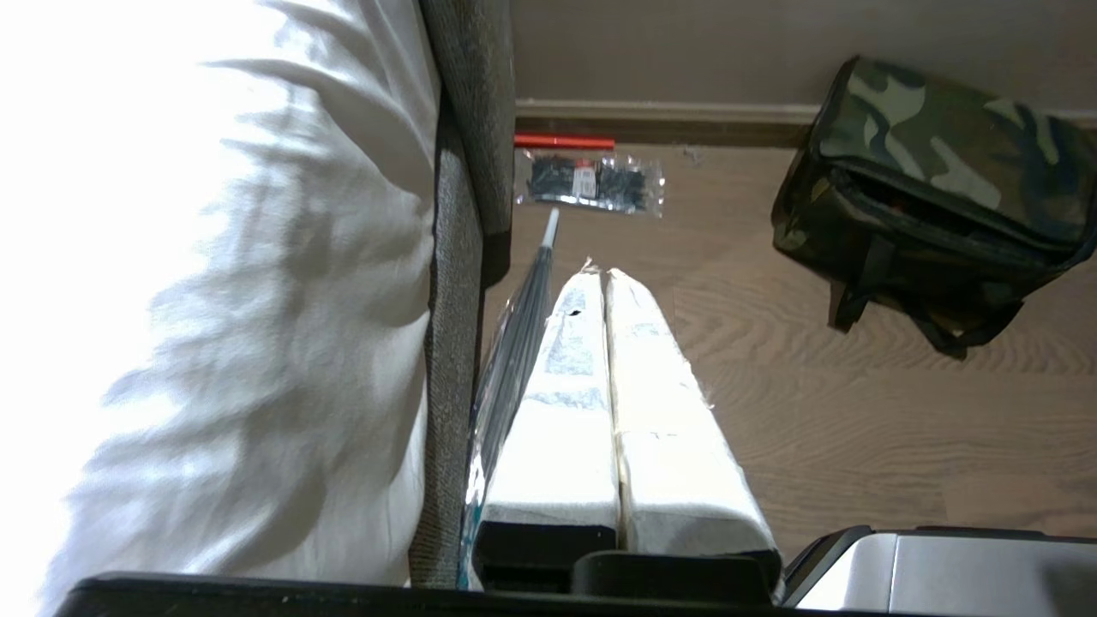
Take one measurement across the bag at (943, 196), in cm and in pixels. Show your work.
Actual size: about 28.7 cm
Endpoints: (906, 313), (977, 91)
Size in pixels = sqrt((977 - 906)^2 + (313 - 91)^2) = 233 px
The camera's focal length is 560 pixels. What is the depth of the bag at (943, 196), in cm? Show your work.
Distance from the camera = focal length * actual size / size in pixels = 560 * 28.7 / 233 = 69.0 cm
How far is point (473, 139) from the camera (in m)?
0.51
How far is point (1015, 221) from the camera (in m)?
0.62
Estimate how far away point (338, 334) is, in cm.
25.6
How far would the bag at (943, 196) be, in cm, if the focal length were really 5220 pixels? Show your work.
Distance from the camera = focal length * actual size / size in pixels = 5220 * 28.7 / 233 = 643.0 cm
